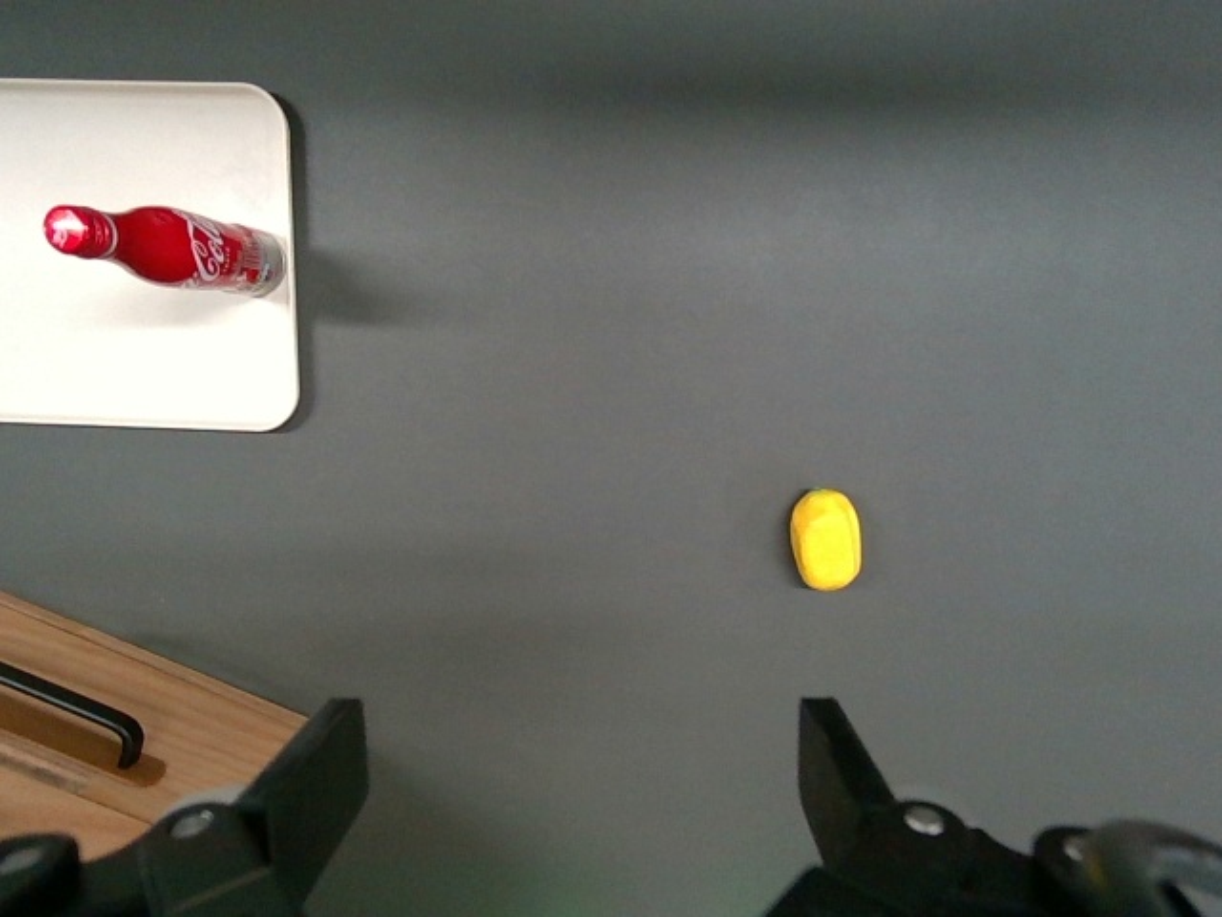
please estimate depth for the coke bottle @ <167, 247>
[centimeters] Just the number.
45.4
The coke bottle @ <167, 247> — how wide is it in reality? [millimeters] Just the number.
48
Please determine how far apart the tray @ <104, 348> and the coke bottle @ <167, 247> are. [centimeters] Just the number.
20.3
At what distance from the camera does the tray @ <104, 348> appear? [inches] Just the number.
23.5
